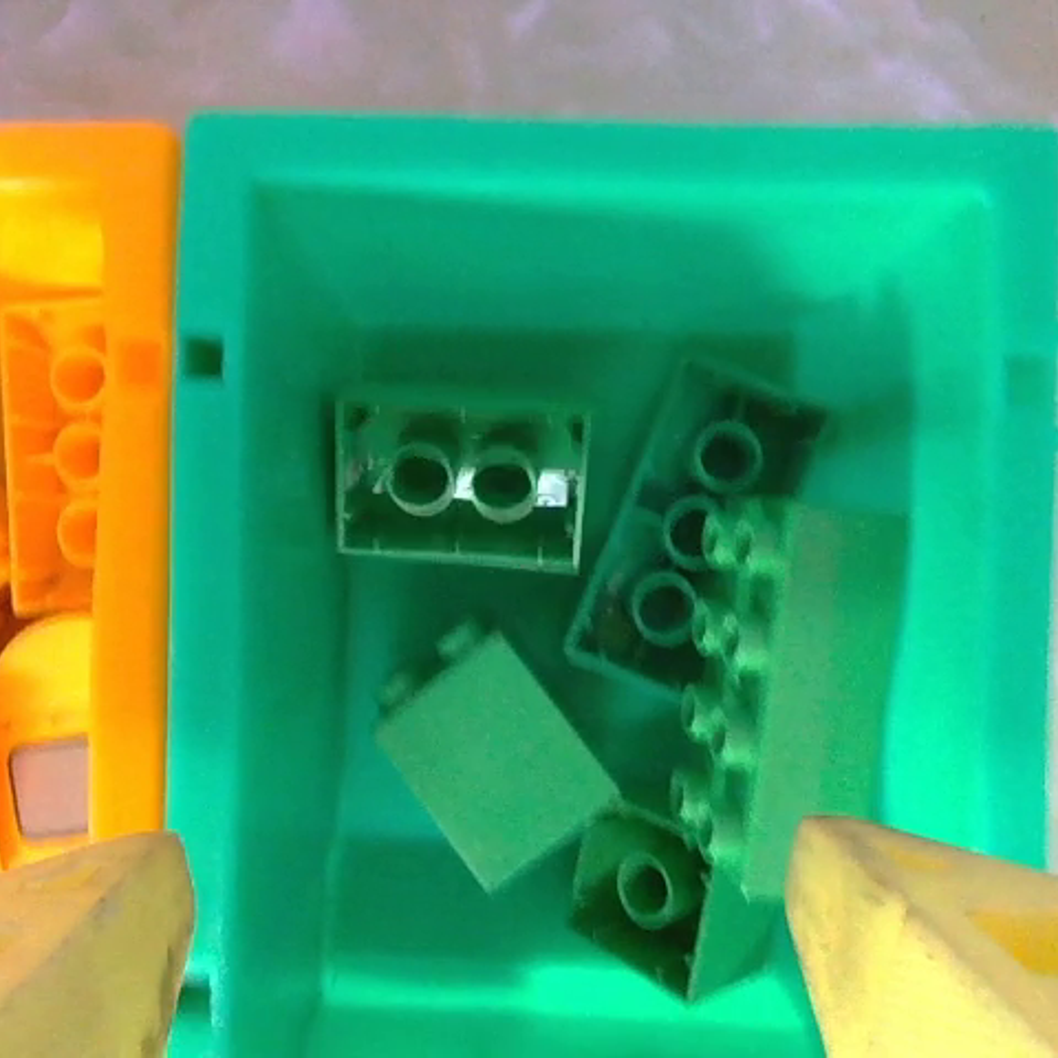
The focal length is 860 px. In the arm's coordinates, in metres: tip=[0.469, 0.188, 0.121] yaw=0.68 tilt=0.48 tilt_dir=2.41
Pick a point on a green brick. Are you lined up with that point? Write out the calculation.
Green brick: pixel (474, 737)
Spot straight below the gripper: (517, 739)
Gap right in the picture ≈ -0.009 m
Gap up in the picture ≈ 0.001 m
Picture right, in the arm's axes = (cos(yaw), sin(yaw)) = (cos(0.68), sin(0.68)) = (0.778, 0.629)
Picture up, in the arm's axes = (-sin(yaw), cos(yaw)) = (-0.629, 0.778)
Move = gap right × picture right + gap up × picture up = -0.009 × (0.778, 0.629) + 0.001 × (-0.629, 0.778) = (-0.008, -0.005) m
New position = tip + move = (0.469, 0.188) + (-0.008, -0.005) = (0.461, 0.183) m
Distance to move = √((-0.008)² + (-0.005)²) = 0.009 m
Lined up (within 0.02 m)? 0.009 < 0.02, so yes
